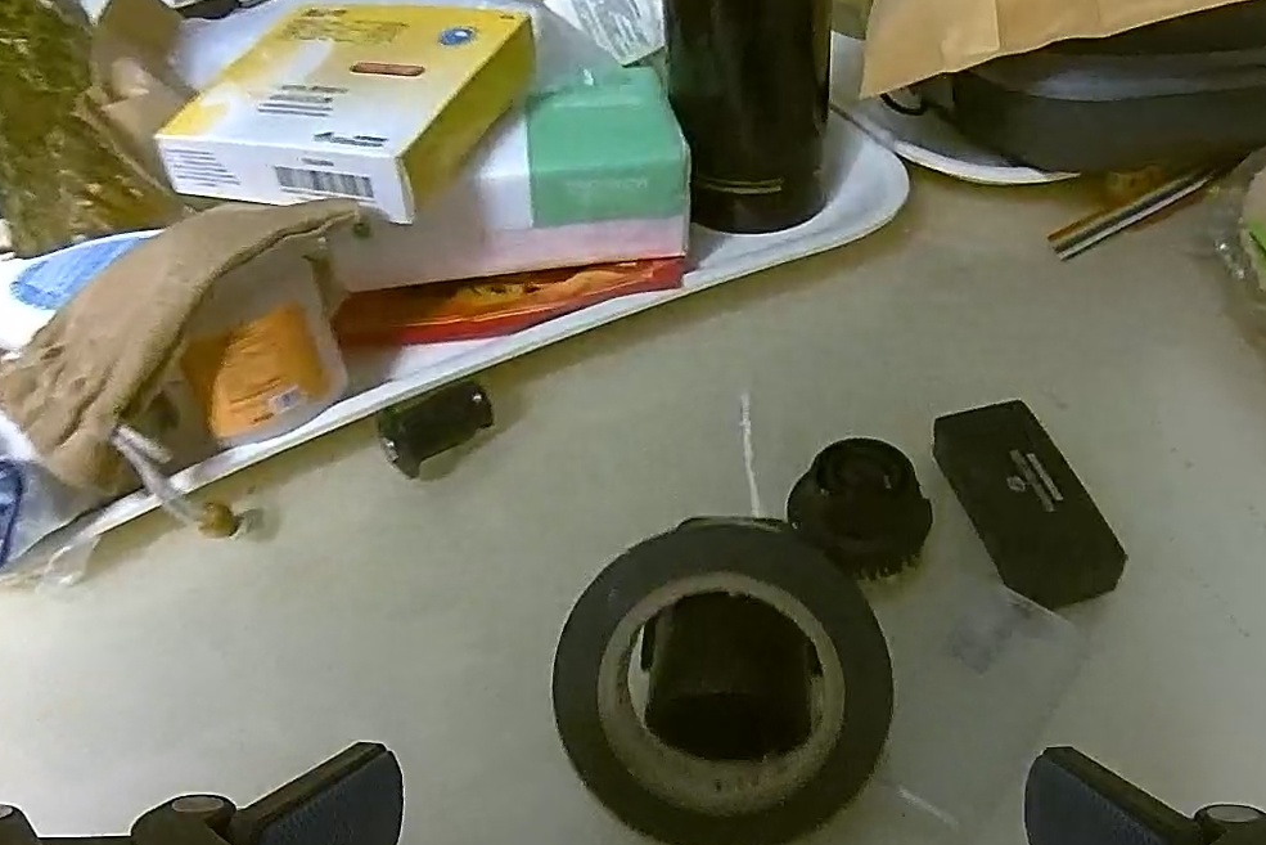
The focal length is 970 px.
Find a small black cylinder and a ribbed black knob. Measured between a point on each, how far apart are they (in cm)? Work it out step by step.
Small black cylinder: at (438, 430), depth: about 30.3 cm
Ribbed black knob: at (860, 504), depth: about 26.3 cm
Difference in the image plane: about 13.2 cm
Depth difference = 30.3 - 26.3 = 4.0 cm
Straight-line distance = sqrt(difference in the image plane^2 + depth difference^2) = sqrt(13.2^2 + 4.0^2) = 13.8 cm
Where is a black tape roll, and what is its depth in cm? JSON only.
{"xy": [725, 684], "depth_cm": 20.9}
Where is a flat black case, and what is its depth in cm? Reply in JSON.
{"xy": [1027, 504], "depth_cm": 26.4}
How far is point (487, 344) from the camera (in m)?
0.32
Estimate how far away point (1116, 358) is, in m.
0.33
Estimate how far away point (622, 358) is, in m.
0.34
